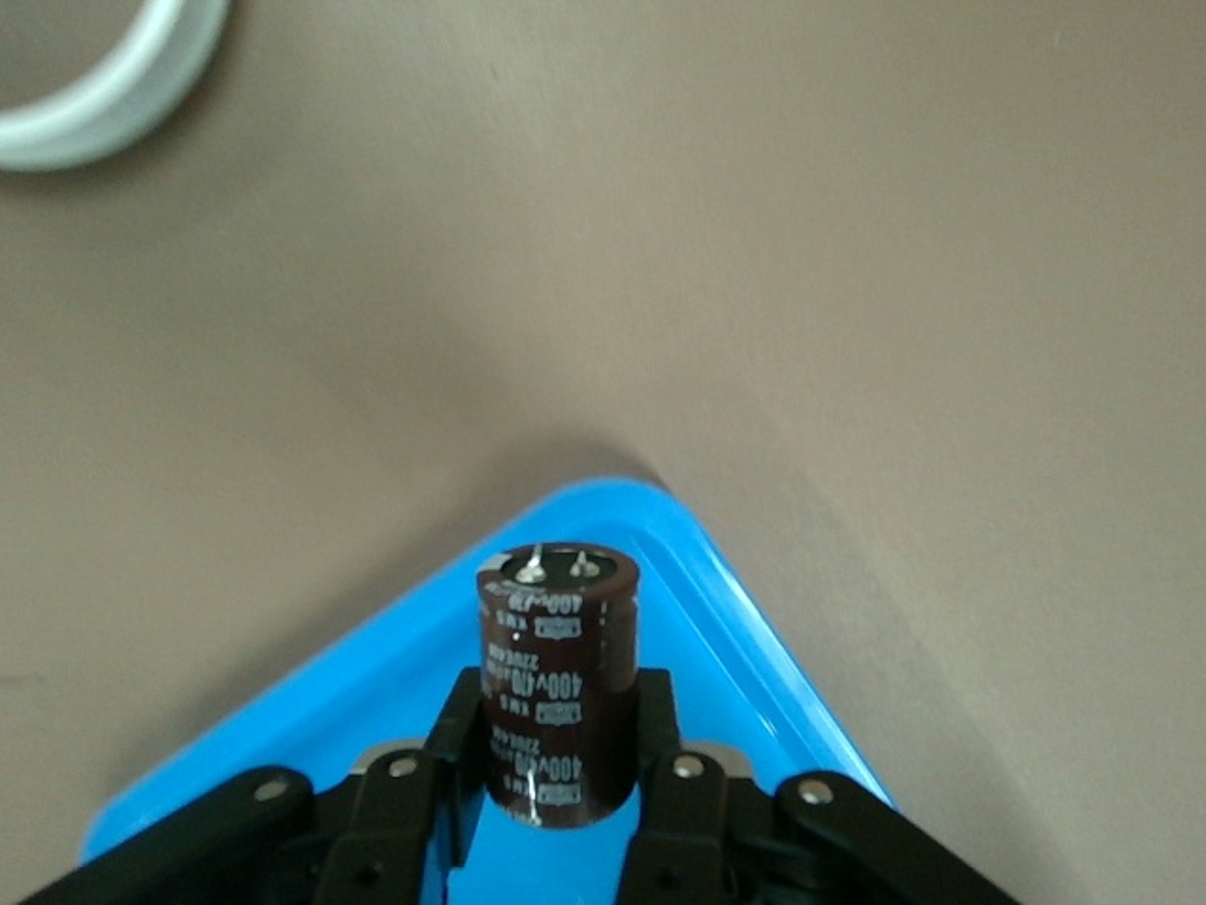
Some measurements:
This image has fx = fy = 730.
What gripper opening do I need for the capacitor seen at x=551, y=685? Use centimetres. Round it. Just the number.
3
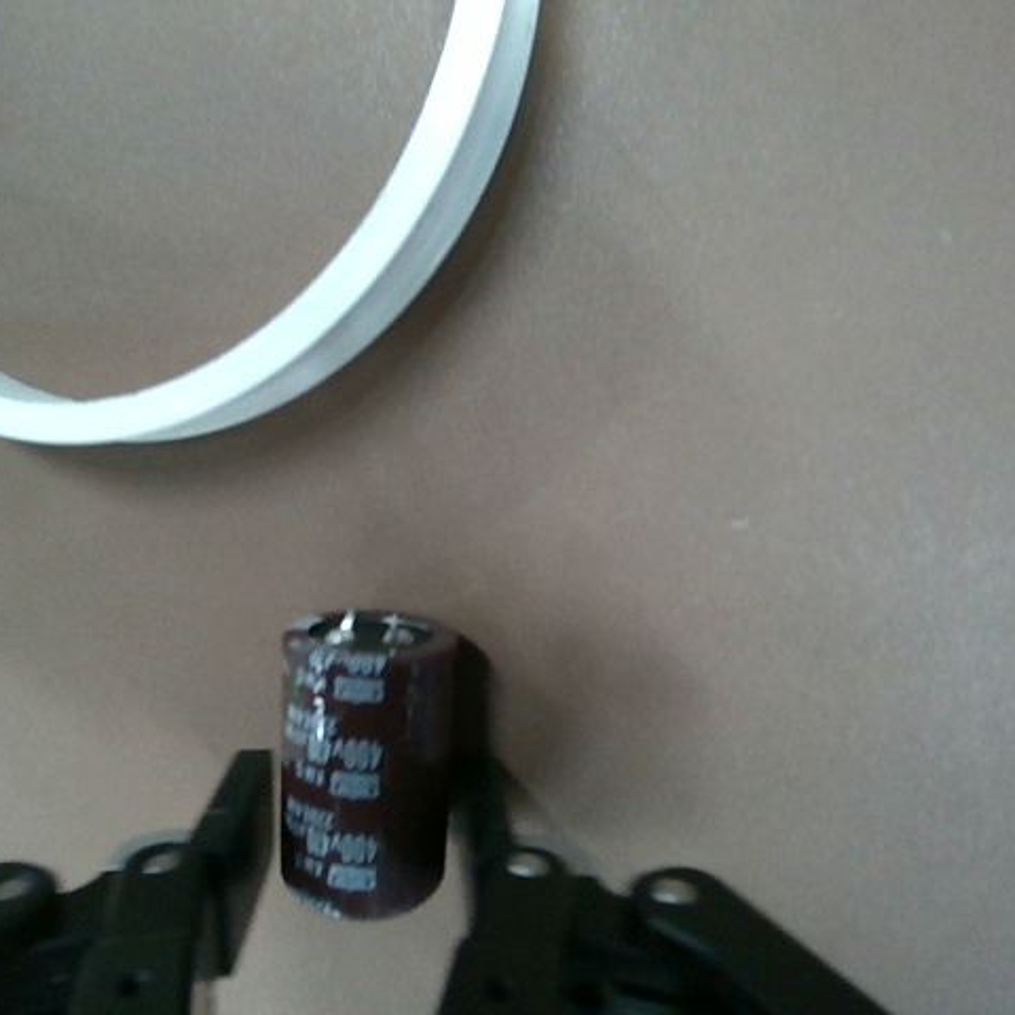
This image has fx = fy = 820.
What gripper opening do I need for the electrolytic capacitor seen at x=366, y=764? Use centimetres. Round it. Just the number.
3
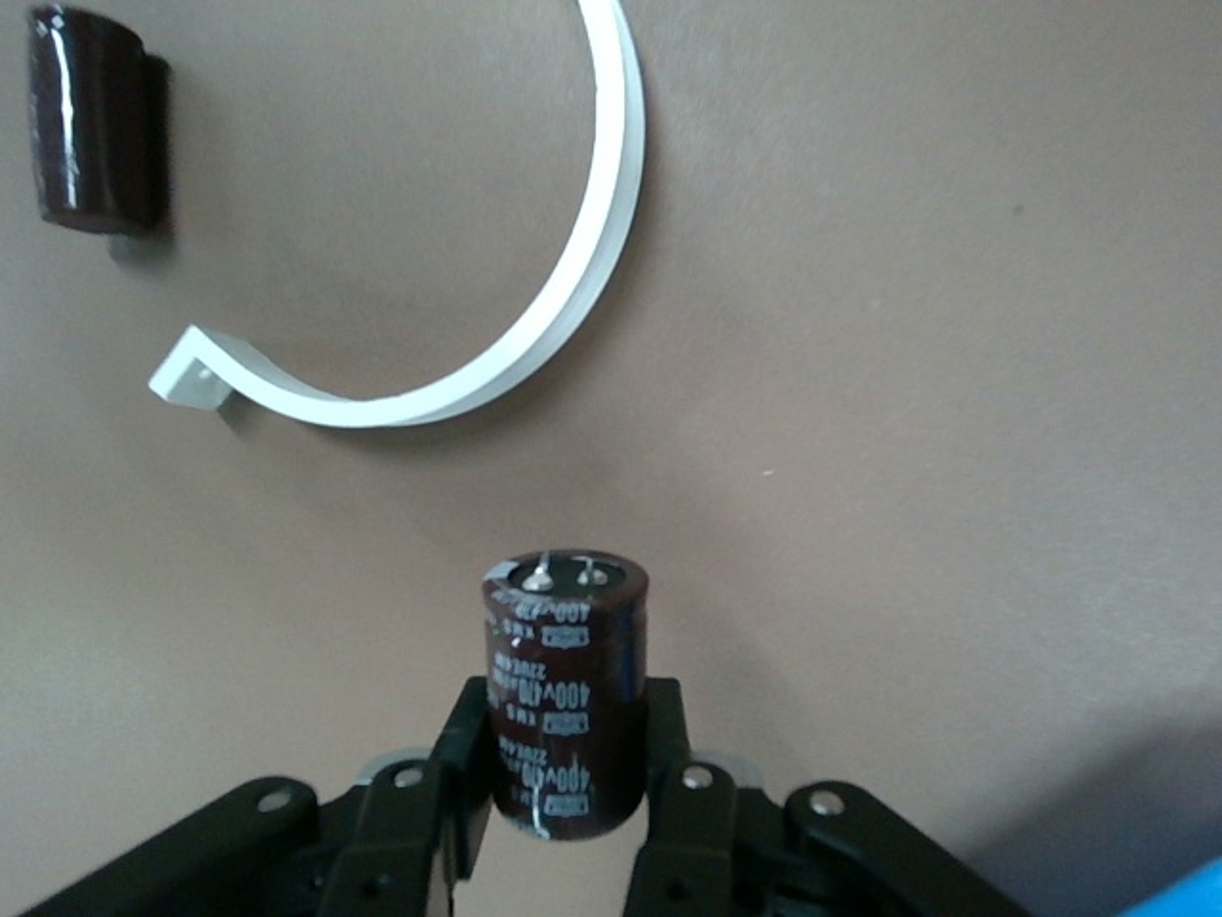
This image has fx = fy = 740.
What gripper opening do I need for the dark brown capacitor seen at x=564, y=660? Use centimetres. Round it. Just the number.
3
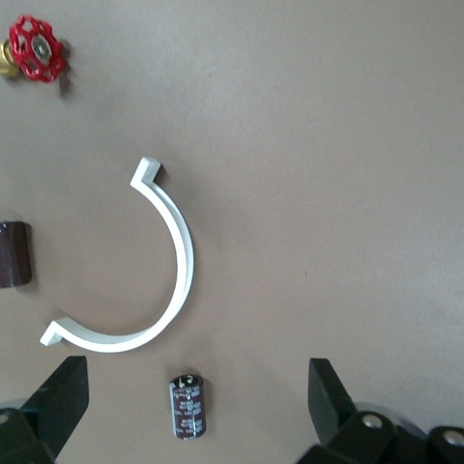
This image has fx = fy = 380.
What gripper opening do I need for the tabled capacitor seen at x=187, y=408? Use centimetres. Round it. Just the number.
3
